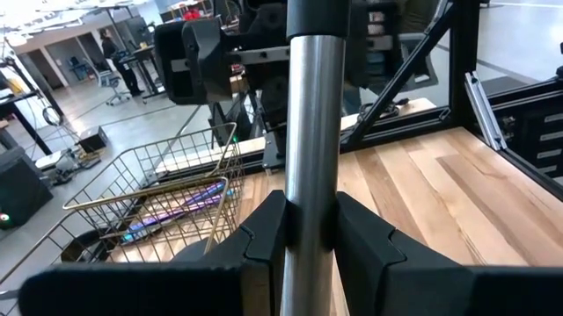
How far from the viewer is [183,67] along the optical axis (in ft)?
0.762

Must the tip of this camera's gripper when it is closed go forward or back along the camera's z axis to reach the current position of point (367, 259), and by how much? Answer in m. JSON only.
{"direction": "back", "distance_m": 0.038}

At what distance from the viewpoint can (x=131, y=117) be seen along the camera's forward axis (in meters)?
4.389

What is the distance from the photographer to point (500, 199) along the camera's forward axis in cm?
40.7

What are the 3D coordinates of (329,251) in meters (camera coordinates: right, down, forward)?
(0.016, 0.031, 0.097)

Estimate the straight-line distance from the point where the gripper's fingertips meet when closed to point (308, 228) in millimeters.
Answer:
17

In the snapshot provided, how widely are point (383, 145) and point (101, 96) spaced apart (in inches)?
221.36

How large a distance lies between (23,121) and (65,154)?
0.762 m

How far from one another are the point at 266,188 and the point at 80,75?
220.92 inches

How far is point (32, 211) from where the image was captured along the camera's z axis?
2.850 metres

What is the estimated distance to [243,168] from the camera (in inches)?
26.26

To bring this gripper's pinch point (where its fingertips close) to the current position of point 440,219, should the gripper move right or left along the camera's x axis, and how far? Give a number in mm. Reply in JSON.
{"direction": "right", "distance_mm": 216}

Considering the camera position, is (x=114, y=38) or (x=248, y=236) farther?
(x=114, y=38)

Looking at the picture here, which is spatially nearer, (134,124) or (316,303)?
(316,303)

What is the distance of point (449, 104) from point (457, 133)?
2.51 inches

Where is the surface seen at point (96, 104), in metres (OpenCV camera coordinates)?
(-3.274, -0.975, 4.939)

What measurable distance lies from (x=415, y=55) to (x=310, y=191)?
53.4 cm

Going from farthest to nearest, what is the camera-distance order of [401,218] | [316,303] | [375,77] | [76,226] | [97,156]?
[97,156], [76,226], [401,218], [375,77], [316,303]

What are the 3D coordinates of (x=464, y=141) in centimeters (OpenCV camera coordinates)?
(35.0, -3.6, 54.7)

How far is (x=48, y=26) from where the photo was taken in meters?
4.225

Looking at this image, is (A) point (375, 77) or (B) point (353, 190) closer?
(A) point (375, 77)

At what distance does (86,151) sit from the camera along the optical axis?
3.741 m

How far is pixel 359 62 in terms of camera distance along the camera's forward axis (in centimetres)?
20.7

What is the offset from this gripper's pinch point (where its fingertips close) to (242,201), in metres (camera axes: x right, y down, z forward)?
(-0.094, 0.065, 0.474)

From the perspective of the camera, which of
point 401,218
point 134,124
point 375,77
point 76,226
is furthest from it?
point 134,124

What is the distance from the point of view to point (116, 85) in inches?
196.96

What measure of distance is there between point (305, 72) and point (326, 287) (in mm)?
73
